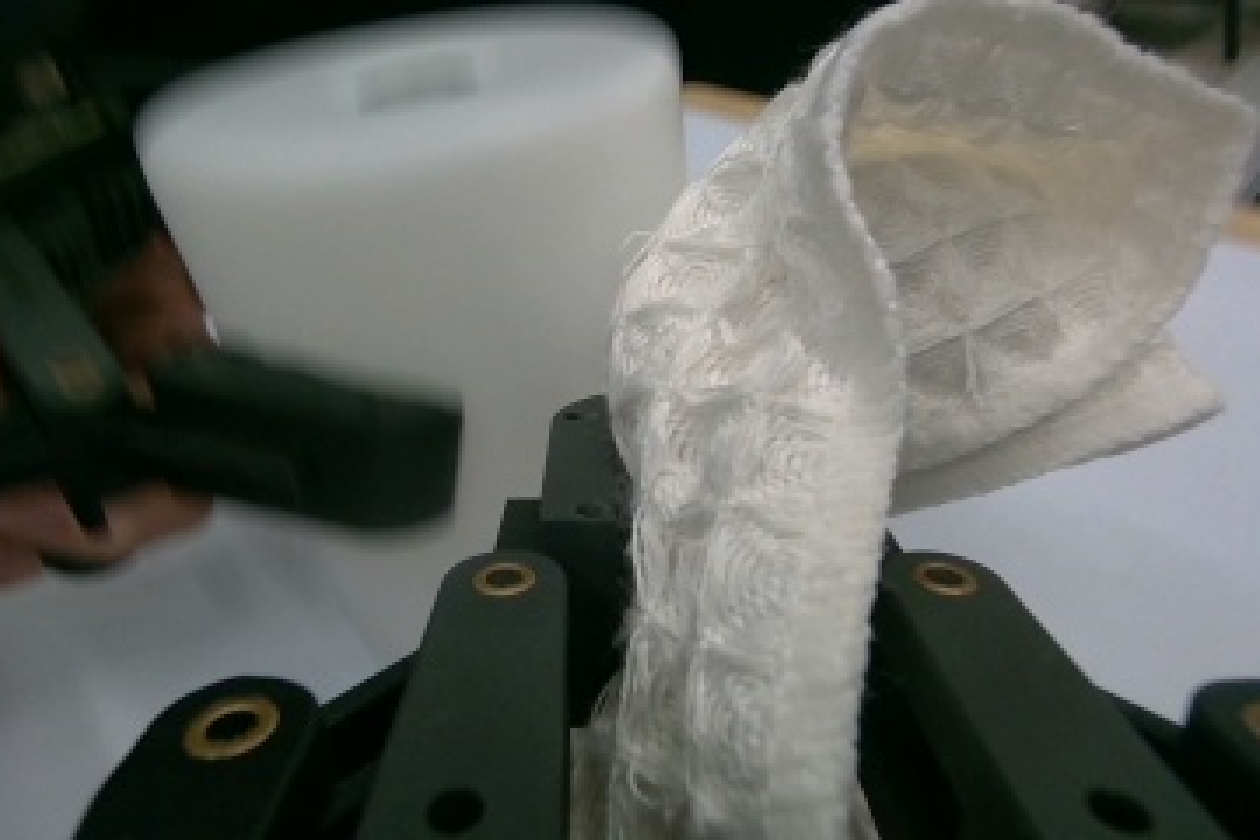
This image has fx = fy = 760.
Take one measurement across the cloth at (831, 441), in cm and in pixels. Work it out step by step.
True span ≈ 9.7 cm
Opposite edges: (589, 732), (1150, 61)
Apparent span = √((1150 − 589)² + (732 − 61)²) = 875 px
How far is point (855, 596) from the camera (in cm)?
6.2
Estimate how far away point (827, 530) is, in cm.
6.4
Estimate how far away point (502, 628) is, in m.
0.066
